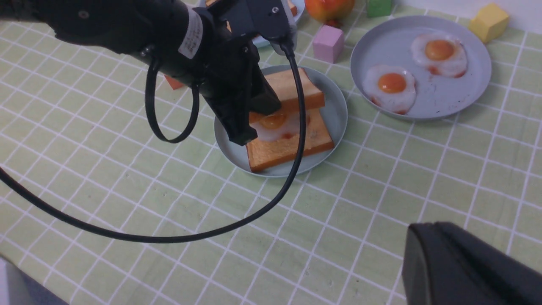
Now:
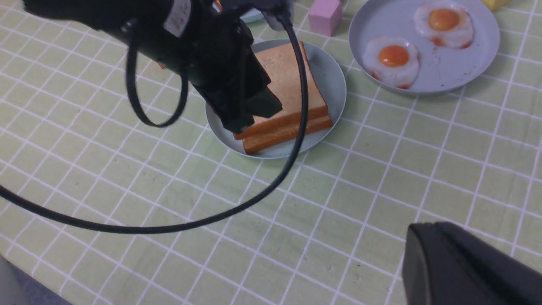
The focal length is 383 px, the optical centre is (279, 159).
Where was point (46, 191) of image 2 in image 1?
[59, 203]
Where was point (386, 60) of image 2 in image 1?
[385, 86]
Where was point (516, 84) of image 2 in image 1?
[507, 112]
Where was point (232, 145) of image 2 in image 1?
[239, 163]
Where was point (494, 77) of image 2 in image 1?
[486, 105]
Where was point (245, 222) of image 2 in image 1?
[250, 237]
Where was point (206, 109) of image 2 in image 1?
[214, 126]
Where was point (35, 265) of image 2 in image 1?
[47, 275]
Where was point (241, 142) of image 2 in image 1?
[247, 160]
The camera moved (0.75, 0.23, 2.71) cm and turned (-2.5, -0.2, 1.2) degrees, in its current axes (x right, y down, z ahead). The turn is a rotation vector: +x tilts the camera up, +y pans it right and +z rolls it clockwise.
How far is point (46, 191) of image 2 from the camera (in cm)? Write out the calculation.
In image 1: (59, 203)
Lens distortion: small
Without the rotation = (59, 203) rotated by (2.5, 0.2, -1.2) degrees = (63, 191)
Shift in x = 63 - 46 = 17 px
Pixels from centre = 63 - 279 = -216 px
Depth = (focal length * move right - pixels from centre * move ahead) / shift = (383 * 0.75 - (-216) * 2.71) / 17 = (287.25 - (-585.36)) / 17 = 872.61 / 17 = 51.3 cm
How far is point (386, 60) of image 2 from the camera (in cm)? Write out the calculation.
In image 1: (385, 86)
Lens distortion: small
Without the rotation = (385, 86) rotated by (2.5, 0.2, -1.2) degrees = (386, 66)
Shift in y = 66 - 60 = 6 px, too small to triangulate
Depth: about 50.7 cm
